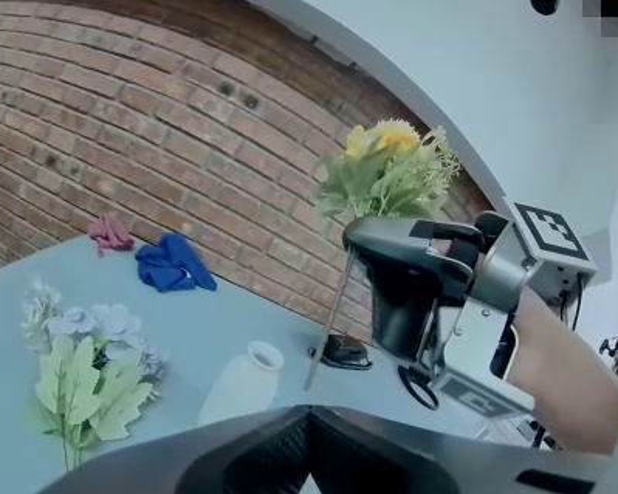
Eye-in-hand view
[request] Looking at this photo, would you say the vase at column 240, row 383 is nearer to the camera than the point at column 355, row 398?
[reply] Yes
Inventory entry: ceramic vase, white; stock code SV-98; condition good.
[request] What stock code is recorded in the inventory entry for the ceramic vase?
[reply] The recorded stock code is SV-98.
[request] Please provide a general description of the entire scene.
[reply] A hand-held gripper device holds a stem of yellow flowers with green leaves above a pale blue table, with a person's forearm visible behind it. On the table are a white vase, a bunch of pale flowers with green leaves, and crumpled blue and pink cloths. A brick-patterned wall stands behind the table.
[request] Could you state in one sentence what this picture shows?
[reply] The picture shows a gripper holding yellow flowers near a white vase on a table, in front of a brick-patterned wall.
